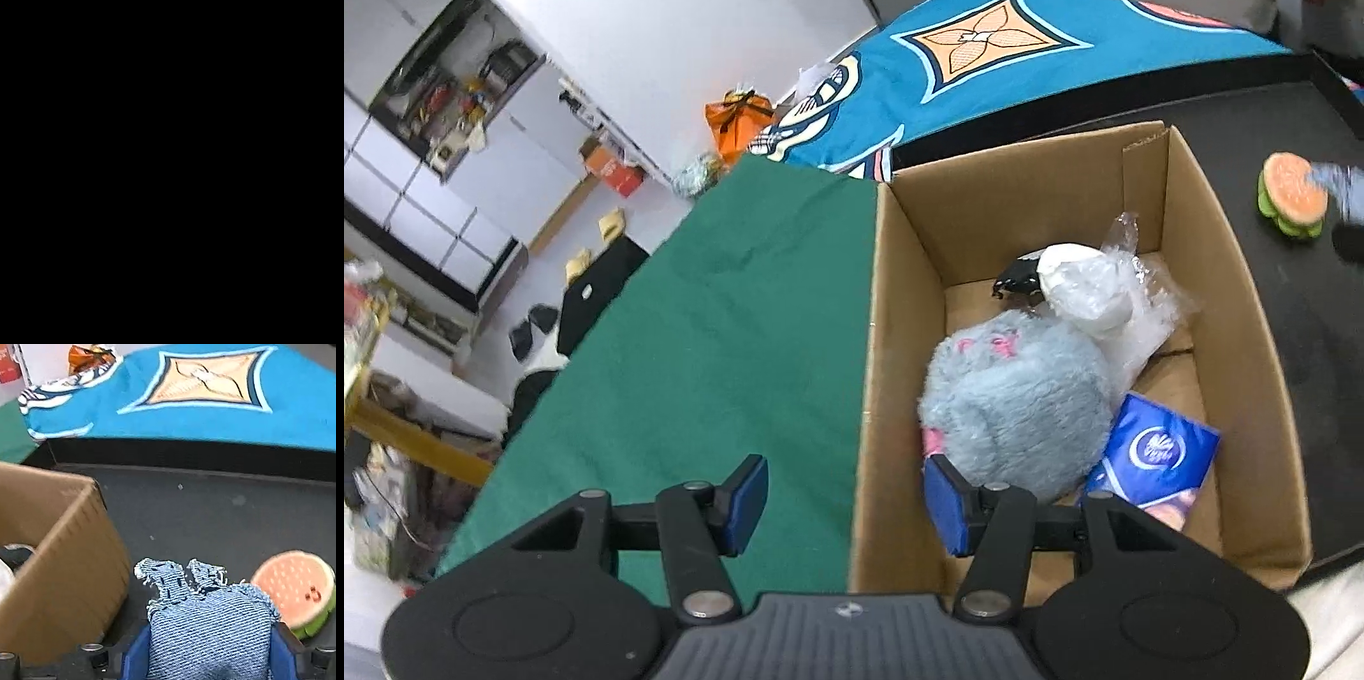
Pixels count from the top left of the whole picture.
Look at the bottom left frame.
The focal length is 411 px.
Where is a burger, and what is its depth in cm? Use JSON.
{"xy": [302, 589], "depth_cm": 23.6}
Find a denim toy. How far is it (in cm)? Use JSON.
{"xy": [209, 640], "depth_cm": 12.5}
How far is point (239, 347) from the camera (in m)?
0.59
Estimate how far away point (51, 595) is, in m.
0.19
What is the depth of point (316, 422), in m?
0.42
